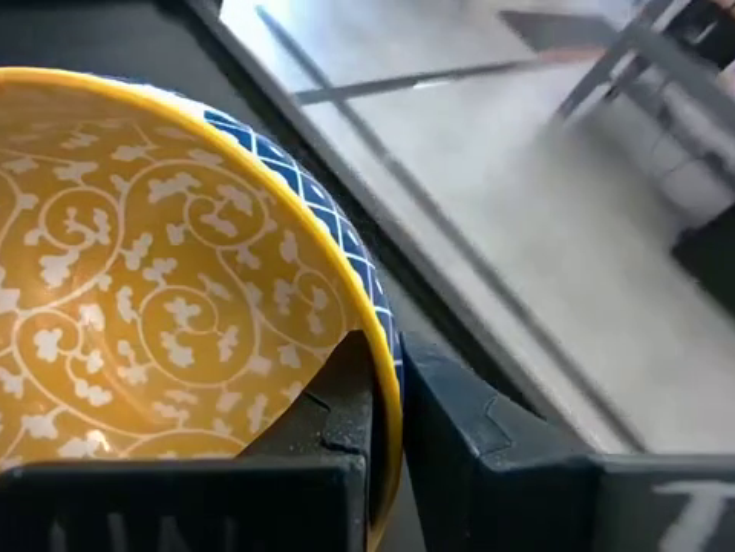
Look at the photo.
Of the surface at (435, 313) and the surface at (550, 264), which one is farther from the camera?
Answer:
the surface at (550, 264)
What distance separates the surface at (567, 272) from the surface at (499, 427)? No need to be exact. Say it as you would aloud.
Answer:
two thousand ninety-seven millimetres
Tell me: the surface at (132, 163) or the surface at (627, 466), which is nearer the camera?
Answer:
the surface at (627, 466)
what depth is the surface at (499, 427) at
No need to be exact. Say it as you would aloud.
Answer:
sixty-six millimetres
